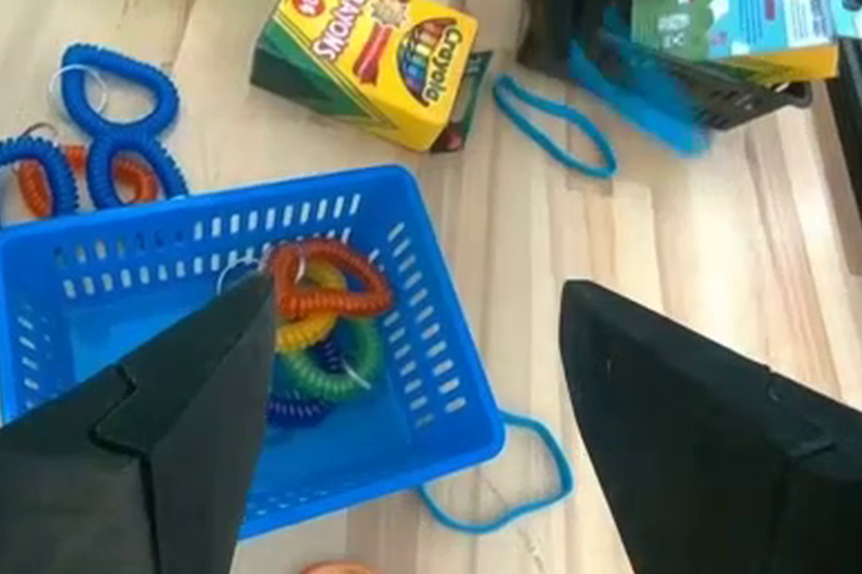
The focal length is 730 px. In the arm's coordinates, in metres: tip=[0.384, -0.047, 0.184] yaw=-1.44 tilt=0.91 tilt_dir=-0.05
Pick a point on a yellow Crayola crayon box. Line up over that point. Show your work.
Yellow Crayola crayon box: at (362, 45)
Going straight down, the gripper lands at: (279, 484)
Offset right in the picture ≈ 0.026 m
Offset up in the picture ≈ 0.194 m
Picture right, in the arm's axes = (cos(yaw), sin(yaw)) = (cos(-1.44), sin(-1.44)) = (0.130, -0.991)
Picture up, in the arm's axes = (-sin(yaw), cos(yaw)) = (0.991, 0.130)
Move = offset right · picture right + offset up · picture up = 0.026 · (0.130, -0.991) + 0.194 · (0.991, 0.130) = (0.196, -0.001) m
New position = tip + move = (0.384, -0.047) + (0.196, -0.001) = (0.580, -0.048) m
Length of the move = √(0.196² + (-0.001)²) = 0.196 m
Already lined up (within 0.02 m)? 0.196 ≥ 0.02, so no
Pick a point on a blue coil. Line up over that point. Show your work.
Blue coil: at (85, 56)
Going straight down, the gripper lands at: (279, 484)
Offset right in the picture ≈ -0.101 m
Offset up in the picture ≈ 0.178 m
Picture right, in the arm's axes = (cos(yaw), sin(yaw)) = (cos(-1.44), sin(-1.44)) = (0.130, -0.991)
Picture up, in the arm's axes = (-sin(yaw), cos(yaw)) = (0.991, 0.130)
Move = offset right · picture right + offset up · picture up = -0.101 · (0.130, -0.991) + 0.178 · (0.991, 0.130) = (0.163, 0.123) m
New position = tip + move = (0.384, -0.047) + (0.163, 0.123) = (0.547, 0.076) m
Length of the move = √(0.163² + 0.123²) = 0.204 m
Already lined up (within 0.02 m)? 0.204 ≥ 0.02, so no
